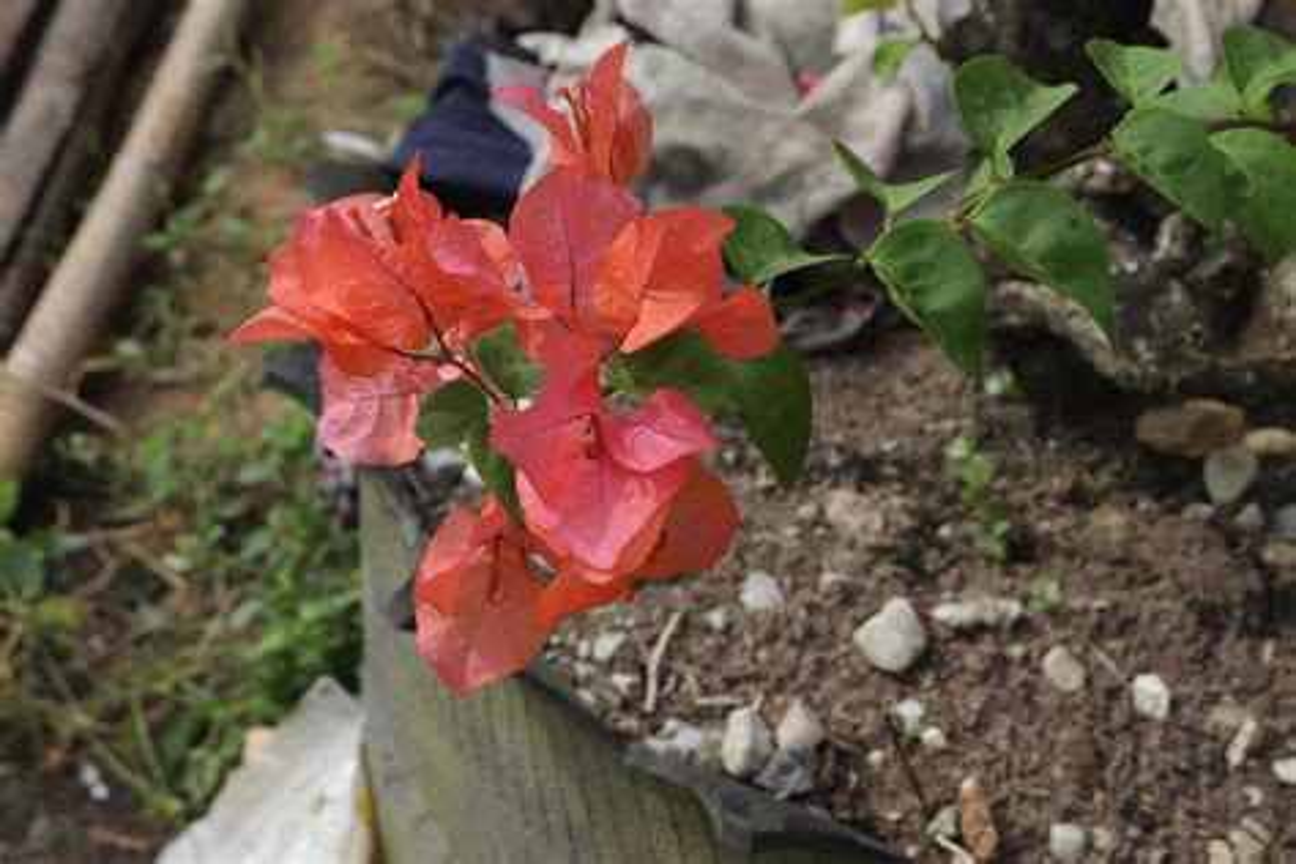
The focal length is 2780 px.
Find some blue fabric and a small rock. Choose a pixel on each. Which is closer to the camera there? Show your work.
Blue fabric: at (466, 140), depth ≈ 96.3 cm
Small rock: at (1190, 427), depth ≈ 79.7 cm
Depths: 79.7 < 96.3
Answer: small rock
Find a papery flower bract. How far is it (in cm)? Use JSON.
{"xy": [597, 455], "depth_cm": 51.9}
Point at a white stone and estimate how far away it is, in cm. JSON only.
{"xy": [980, 613], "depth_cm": 77.0}
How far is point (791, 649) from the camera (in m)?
0.768
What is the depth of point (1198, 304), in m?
0.773
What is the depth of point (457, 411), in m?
0.538
